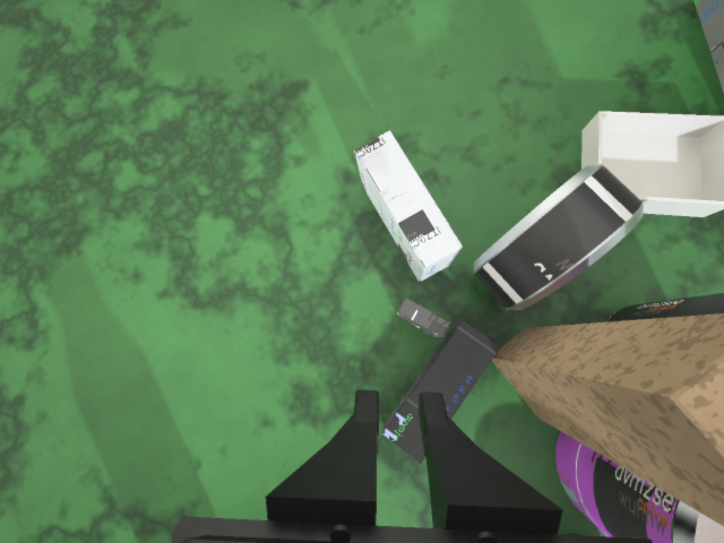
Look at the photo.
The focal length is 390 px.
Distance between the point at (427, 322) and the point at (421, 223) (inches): 2.1 in
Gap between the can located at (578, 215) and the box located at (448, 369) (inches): 0.8 in
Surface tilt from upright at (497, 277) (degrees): 19 deg
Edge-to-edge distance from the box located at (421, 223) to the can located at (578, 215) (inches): 0.4 in
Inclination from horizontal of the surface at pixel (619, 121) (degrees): 90 deg
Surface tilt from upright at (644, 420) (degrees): 0 deg
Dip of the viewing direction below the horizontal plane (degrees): 79 deg
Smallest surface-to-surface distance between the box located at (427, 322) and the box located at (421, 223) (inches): 0.7 in
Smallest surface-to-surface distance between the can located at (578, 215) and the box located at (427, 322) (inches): 1.2 in
